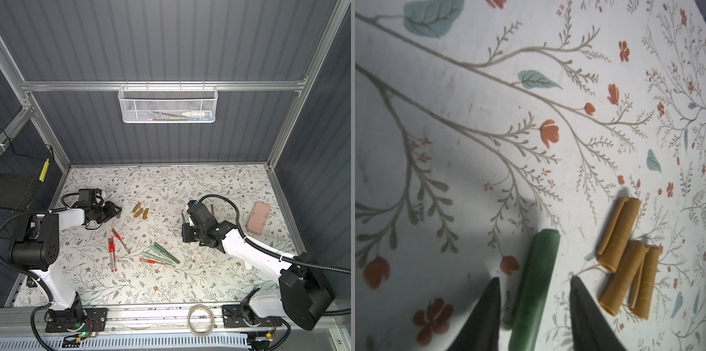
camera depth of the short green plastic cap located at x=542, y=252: 4.0 in.
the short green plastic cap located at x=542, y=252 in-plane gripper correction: Right by 0.2 in; up by 0.4 in.
